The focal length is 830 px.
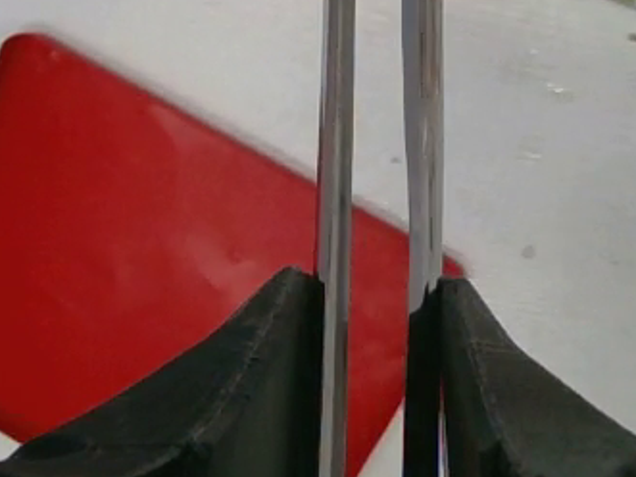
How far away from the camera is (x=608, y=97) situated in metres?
0.364

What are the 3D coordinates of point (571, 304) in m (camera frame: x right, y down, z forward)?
(0.122, 0.032, 0.392)

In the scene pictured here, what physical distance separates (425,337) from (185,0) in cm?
29.7

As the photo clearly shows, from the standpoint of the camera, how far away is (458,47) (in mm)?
371

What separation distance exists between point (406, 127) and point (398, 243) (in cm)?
5.6

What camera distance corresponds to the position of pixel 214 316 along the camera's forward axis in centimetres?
42.8

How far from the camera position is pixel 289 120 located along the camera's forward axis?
39.7 centimetres

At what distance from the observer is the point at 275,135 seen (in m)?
0.401

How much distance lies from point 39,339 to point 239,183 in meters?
0.140

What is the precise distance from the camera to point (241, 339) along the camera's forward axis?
0.109m

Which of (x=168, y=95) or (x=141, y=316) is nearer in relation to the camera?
(x=168, y=95)

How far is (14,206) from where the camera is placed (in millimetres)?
436

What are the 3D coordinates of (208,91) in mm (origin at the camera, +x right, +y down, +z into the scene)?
(-51, -70, 402)

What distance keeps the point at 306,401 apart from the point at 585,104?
0.278m

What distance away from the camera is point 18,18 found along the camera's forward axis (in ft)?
1.350

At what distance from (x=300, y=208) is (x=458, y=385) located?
0.308 metres

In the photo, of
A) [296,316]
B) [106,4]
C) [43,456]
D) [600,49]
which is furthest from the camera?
[106,4]

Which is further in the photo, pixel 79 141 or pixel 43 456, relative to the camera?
pixel 79 141

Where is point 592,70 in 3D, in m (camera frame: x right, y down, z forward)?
(0.124, -0.076, 0.362)

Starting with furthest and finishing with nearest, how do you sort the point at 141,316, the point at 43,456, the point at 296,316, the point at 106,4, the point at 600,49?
the point at 141,316, the point at 106,4, the point at 600,49, the point at 296,316, the point at 43,456

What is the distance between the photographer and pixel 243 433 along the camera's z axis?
0.087m

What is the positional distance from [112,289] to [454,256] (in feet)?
0.572
